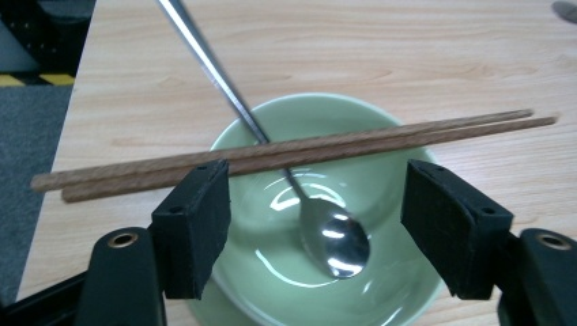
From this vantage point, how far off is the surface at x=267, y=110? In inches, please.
6.3
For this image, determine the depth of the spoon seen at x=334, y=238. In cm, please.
16.3
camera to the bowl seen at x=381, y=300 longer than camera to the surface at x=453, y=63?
nope
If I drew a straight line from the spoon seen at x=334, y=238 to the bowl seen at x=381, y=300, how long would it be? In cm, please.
3.8
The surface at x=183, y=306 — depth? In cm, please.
16.8
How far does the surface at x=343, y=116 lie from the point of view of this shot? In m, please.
0.171
